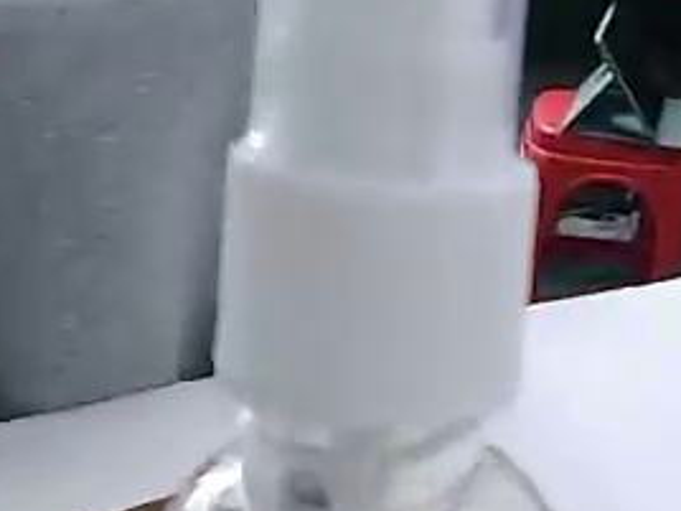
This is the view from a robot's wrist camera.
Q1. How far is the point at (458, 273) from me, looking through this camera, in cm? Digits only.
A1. 11.3

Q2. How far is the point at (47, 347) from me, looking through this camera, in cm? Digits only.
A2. 49.0

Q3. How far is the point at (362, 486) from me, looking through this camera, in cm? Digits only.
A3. 11.8

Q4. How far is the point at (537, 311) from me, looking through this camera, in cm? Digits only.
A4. 57.9

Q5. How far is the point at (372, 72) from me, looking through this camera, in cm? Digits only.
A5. 10.8

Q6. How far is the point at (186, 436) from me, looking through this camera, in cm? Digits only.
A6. 47.9

